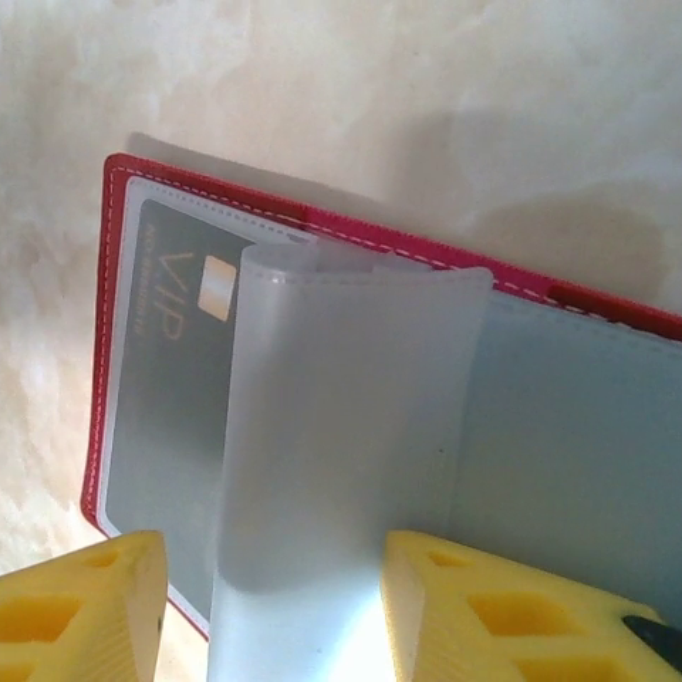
<question>what's the forward distance to the dark VIP card at 178,337 from the fingertips along the gripper's axis
(Unit: mm)</question>
<answer>43</answer>
<question>In the wrist image, what vertical offset does the dark VIP card at 178,337 have from the end effector's pointing axis? (Unit: mm)</question>
<answer>21 up</answer>
<question>The gripper must shift which way to line up with the dark VIP card at 178,337, left or right?</question>
<answer>left</answer>
